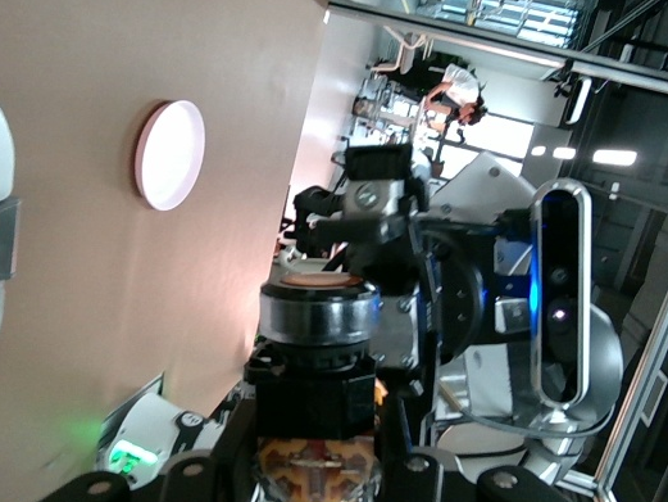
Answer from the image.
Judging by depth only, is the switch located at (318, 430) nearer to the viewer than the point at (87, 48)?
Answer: yes
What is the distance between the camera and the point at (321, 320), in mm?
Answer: I'd estimate 151 millimeters.
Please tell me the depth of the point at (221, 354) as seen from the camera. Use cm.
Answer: 135.3 centimeters or so.
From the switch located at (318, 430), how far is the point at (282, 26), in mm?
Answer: ~1132 millimeters
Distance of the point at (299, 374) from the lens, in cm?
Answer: Somewhere near 15.2 centimeters.
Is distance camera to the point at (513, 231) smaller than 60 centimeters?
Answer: yes
